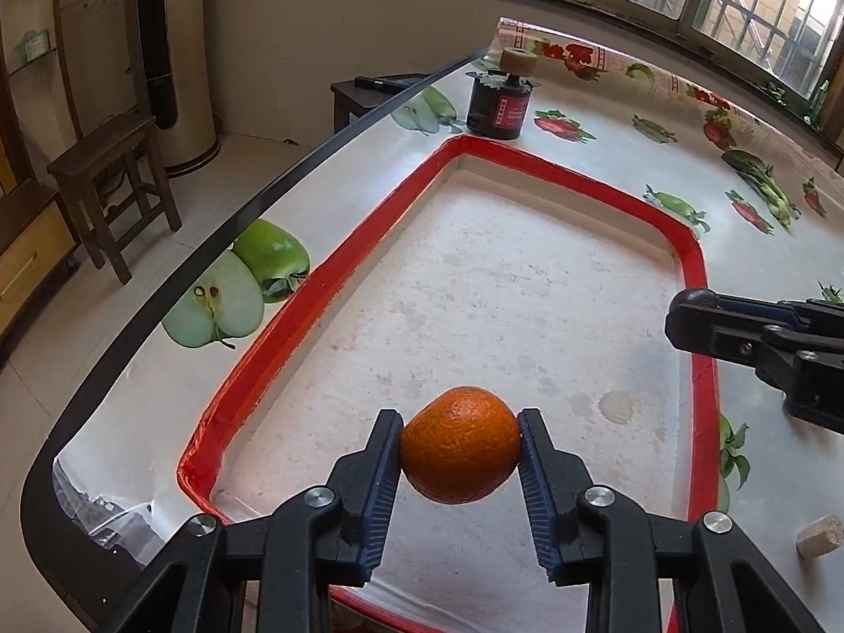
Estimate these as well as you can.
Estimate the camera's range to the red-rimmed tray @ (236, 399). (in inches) 6
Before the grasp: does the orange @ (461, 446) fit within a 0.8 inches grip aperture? No.
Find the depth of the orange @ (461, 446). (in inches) 4
